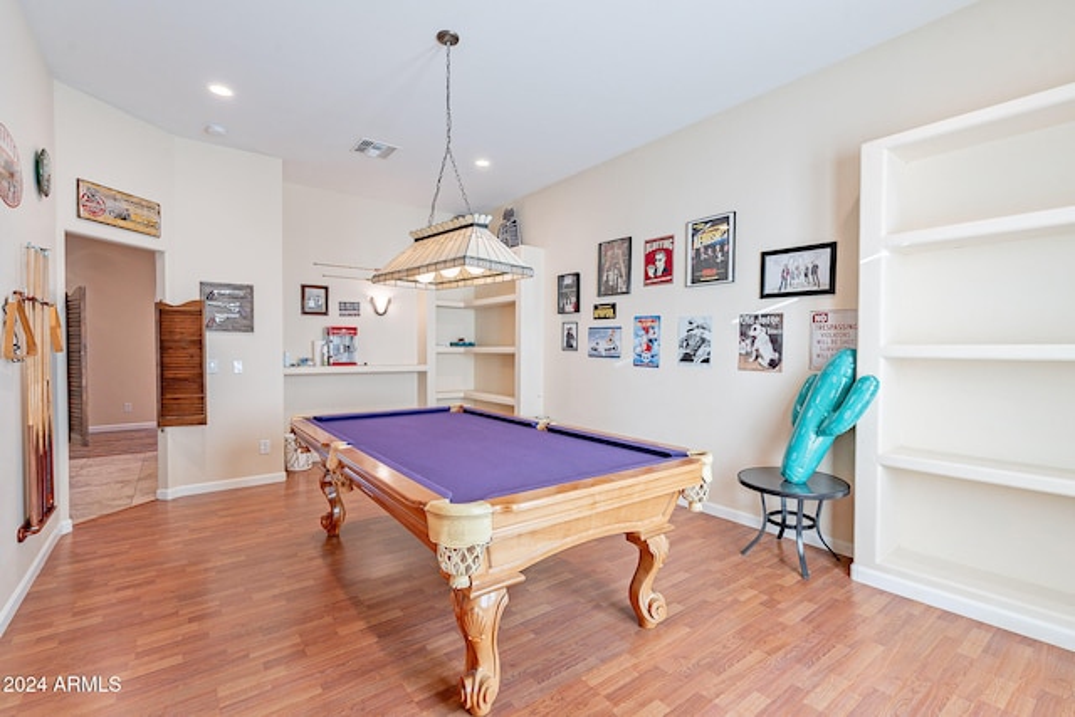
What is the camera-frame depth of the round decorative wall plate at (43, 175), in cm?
303.8
